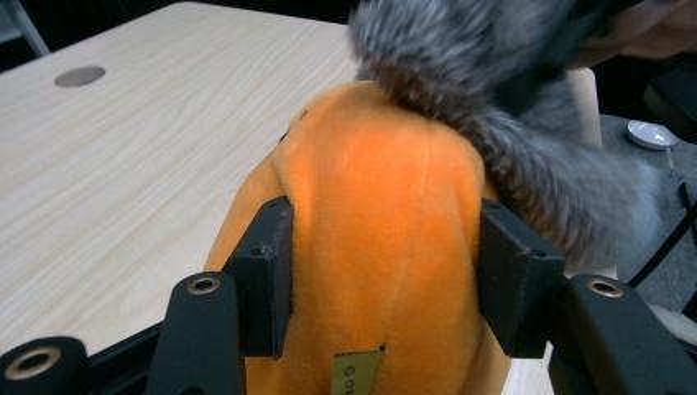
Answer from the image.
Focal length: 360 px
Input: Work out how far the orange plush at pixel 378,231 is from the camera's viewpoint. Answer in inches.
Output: 3.6 inches
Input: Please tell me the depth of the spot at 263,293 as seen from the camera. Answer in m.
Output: 0.069 meters
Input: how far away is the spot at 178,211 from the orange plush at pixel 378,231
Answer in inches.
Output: 7.9 inches
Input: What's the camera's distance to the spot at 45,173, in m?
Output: 0.276 meters
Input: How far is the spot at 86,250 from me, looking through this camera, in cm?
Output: 22.5 centimeters
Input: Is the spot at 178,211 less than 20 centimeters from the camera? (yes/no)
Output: no
